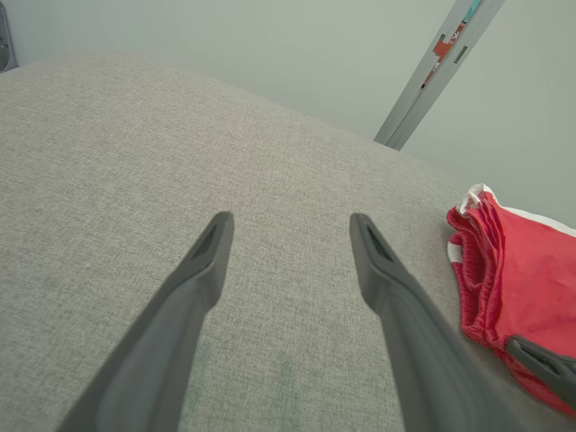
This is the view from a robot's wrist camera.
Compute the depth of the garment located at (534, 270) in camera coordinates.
Looks like 0.217 m.
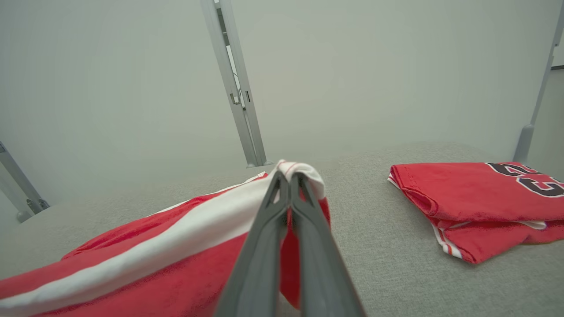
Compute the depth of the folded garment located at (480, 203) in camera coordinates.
Looks like 0.240 m.
